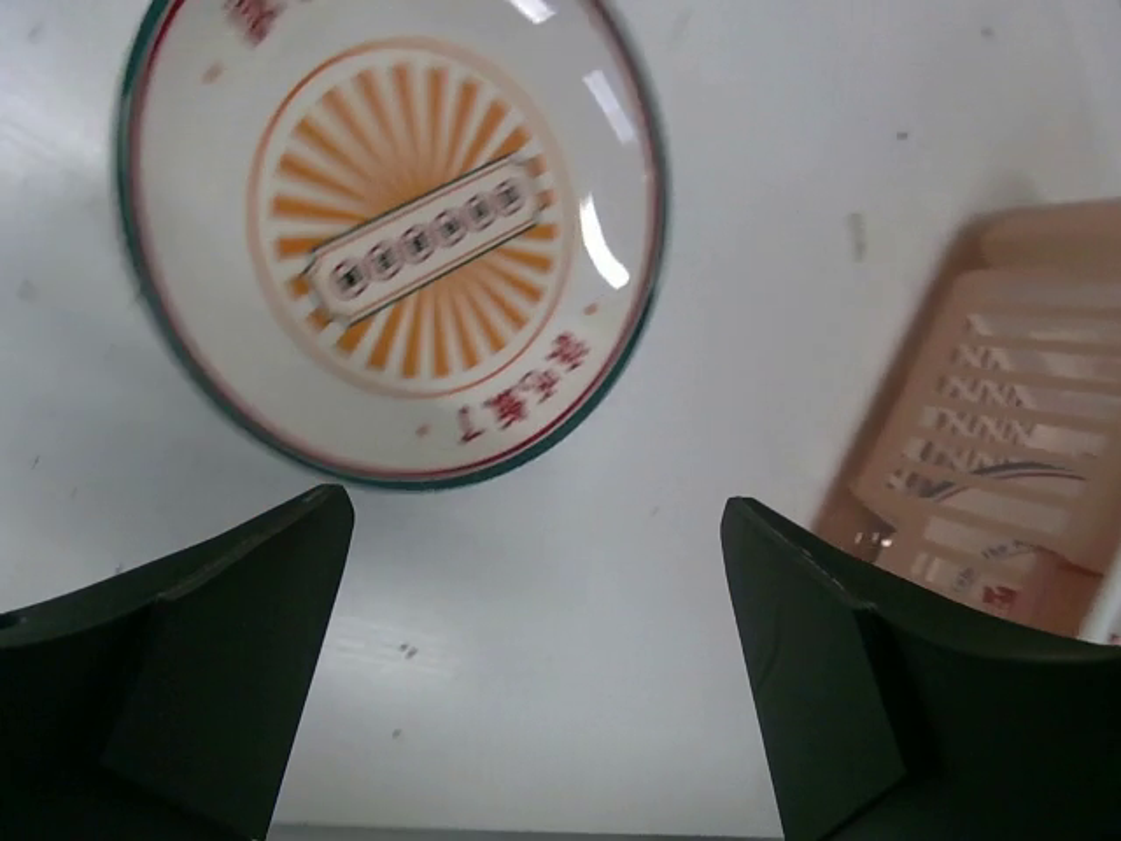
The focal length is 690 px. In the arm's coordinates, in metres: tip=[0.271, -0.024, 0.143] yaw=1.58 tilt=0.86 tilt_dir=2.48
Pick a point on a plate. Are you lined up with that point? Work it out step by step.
Plate: at (394, 205)
Where the gripper would land, going straight down: (347, 404)
Gap right in the picture ≈ 0.022 m
Gap up in the picture ≈ 0.068 m
Picture right, in the arm's axes = (cos(yaw), sin(yaw)) = (cos(1.58), sin(1.58)) = (-0.009, 1.000)
Picture up, in the arm's axes = (-sin(yaw), cos(yaw)) = (-1.000, -0.009)
Move = gap right × picture right + gap up × picture up = 0.022 × (-0.009, 1.000) + 0.068 × (-1.000, -0.009) = (-0.068, 0.021) m
Goal = tip + move = (0.271, -0.024) + (-0.068, 0.021) = (0.203, -0.003) m
Length of the move = √((-0.068)² + 0.021²) = 0.071 m
Lined up (within 0.02 m)? 0.071 ≥ 0.02, so no
